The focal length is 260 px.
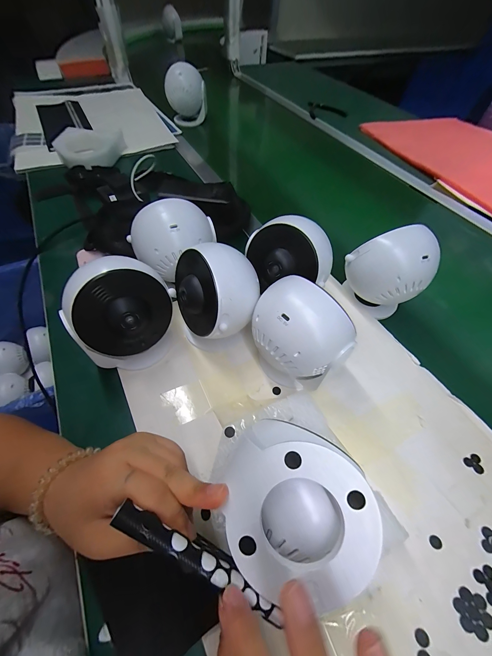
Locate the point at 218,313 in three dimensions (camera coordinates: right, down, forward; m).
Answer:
(-0.029, -0.013, 0.269)

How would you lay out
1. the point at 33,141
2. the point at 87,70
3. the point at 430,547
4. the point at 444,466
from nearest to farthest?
the point at 430,547, the point at 444,466, the point at 33,141, the point at 87,70

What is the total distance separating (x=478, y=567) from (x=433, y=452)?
0.10 meters

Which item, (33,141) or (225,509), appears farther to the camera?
(33,141)

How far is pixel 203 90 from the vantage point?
73.2 cm

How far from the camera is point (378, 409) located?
0.31 metres

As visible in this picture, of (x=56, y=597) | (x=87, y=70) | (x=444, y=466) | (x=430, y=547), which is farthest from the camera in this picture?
(x=87, y=70)

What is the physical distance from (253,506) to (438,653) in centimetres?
20.9

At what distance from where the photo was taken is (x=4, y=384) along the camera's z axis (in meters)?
0.72

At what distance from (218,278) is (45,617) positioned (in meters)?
0.29

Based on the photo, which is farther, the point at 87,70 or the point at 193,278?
the point at 87,70

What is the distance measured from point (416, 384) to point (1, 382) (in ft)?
3.22

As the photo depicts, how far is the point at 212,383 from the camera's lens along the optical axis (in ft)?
1.04

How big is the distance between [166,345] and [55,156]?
0.65 m

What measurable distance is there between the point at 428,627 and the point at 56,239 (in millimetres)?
668

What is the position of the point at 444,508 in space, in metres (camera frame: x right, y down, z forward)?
(0.193, 0.177, 0.251)

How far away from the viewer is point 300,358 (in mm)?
249

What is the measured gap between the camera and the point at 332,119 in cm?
91.6

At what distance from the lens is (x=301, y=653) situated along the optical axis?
0.301ft

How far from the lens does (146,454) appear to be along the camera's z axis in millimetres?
171

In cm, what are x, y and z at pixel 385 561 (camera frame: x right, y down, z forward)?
(12.2, 20.5, 22.3)

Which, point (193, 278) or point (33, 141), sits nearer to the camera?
point (193, 278)

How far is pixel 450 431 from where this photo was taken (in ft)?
0.97
